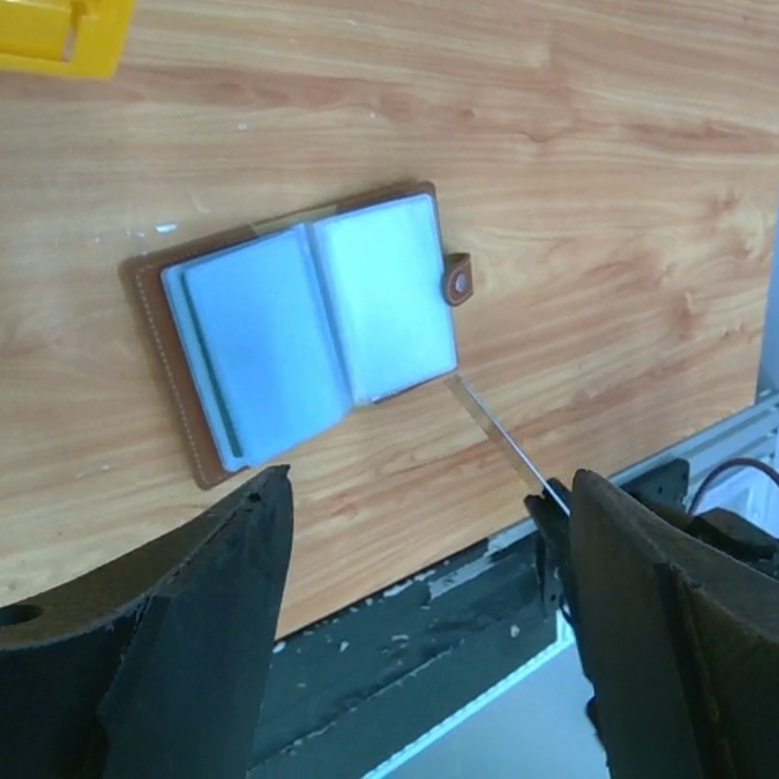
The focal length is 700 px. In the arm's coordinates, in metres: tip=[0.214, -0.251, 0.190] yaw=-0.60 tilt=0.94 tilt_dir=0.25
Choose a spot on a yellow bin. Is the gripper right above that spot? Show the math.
Yellow bin: pixel (38, 36)
Where the gripper would land: (123, 355)
Gap right in the picture ≈ -0.031 m
Gap up in the picture ≈ 0.105 m
Picture right, in the arm's axes = (cos(yaw), sin(yaw)) = (cos(-0.60), sin(-0.60)) = (0.825, -0.565)
Picture up, in the arm's axes = (-sin(yaw), cos(yaw)) = (0.565, 0.825)
Move = gap right × picture right + gap up × picture up = -0.031 × (0.825, -0.565) + 0.105 × (0.565, 0.825) = (0.034, 0.104) m
New position = tip + move = (0.214, -0.251) + (0.034, 0.104) = (0.248, -0.147) m
Distance to move = √(0.034² + 0.104²) = 0.109 m
Lined up (within 0.02 m)? 0.109 ≥ 0.02, so no
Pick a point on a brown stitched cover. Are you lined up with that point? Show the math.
Brown stitched cover: pixel (143, 268)
Where the gripper would land: (123, 355)
Gap right in the picture ≈ 0.009 m
Gap up in the picture ≈ 0.034 m
Picture right, in the arm's axes = (cos(yaw), sin(yaw)) = (cos(-0.60), sin(-0.60)) = (0.825, -0.565)
Picture up, in the arm's axes = (-sin(yaw), cos(yaw)) = (0.565, 0.825)
Move = gap right × picture right + gap up × picture up = 0.009 × (0.825, -0.565) + 0.034 × (0.565, 0.825) = (0.027, 0.023) m
New position = tip + move = (0.214, -0.251) + (0.027, 0.023) = (0.241, -0.228) m
Distance to move = √(0.027² + 0.023²) = 0.035 m
Lined up (within 0.02 m)? 0.035 ≥ 0.02, so no
